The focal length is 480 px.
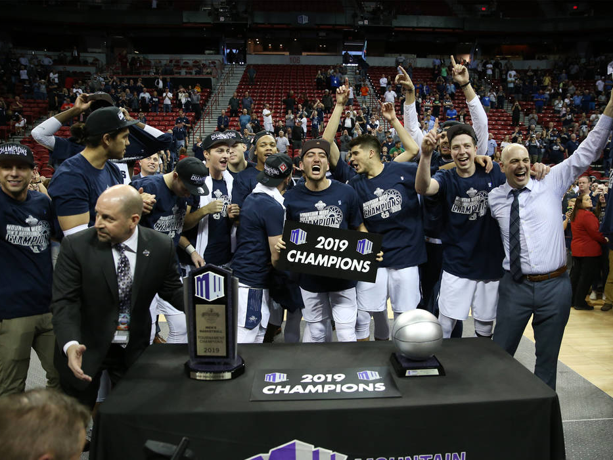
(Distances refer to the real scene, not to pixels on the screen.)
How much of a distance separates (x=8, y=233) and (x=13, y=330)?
61cm

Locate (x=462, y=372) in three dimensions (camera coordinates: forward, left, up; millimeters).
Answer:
(2149, -696, -638)

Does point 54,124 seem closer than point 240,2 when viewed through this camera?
Yes

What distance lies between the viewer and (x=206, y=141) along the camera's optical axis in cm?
453

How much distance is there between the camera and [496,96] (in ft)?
75.9

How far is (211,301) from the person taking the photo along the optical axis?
212 centimetres

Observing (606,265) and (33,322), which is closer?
(33,322)

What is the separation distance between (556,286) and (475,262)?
62 centimetres

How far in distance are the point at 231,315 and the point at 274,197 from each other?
5.05ft

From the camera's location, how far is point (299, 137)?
1576cm

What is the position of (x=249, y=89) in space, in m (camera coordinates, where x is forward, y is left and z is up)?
(24.08, 2.80, 6.97)

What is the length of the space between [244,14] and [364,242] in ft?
94.9

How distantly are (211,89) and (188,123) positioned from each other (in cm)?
660

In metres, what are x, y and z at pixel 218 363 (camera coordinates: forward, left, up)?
(2.17, 0.39, -0.60)

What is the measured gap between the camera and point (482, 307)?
3.76m

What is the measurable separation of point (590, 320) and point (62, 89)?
22.2m

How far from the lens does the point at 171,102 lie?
21.6 m

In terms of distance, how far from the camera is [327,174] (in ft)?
17.3

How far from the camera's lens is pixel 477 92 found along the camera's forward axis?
22890 millimetres

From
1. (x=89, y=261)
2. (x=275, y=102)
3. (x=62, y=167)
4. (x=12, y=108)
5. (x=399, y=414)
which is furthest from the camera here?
(x=275, y=102)

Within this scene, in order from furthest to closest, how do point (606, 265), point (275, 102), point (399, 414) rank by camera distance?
point (275, 102)
point (606, 265)
point (399, 414)

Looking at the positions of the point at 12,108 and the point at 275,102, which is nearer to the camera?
the point at 12,108

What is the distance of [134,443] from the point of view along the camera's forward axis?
1860 mm
